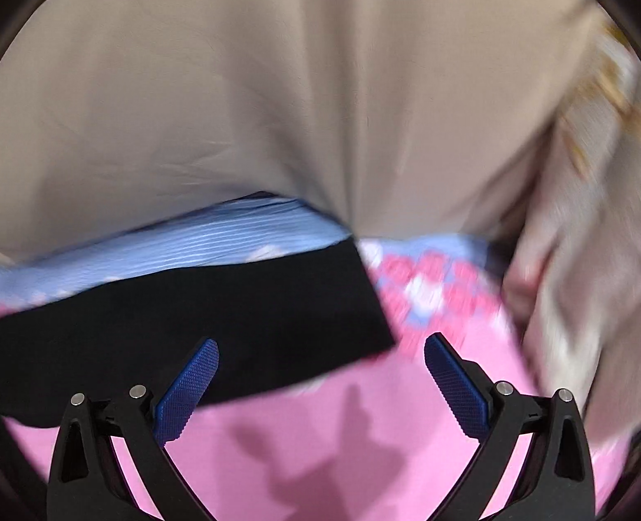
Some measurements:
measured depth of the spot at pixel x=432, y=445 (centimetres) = 13.5
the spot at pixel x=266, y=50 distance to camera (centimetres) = 12.9
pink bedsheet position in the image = x=362, y=448
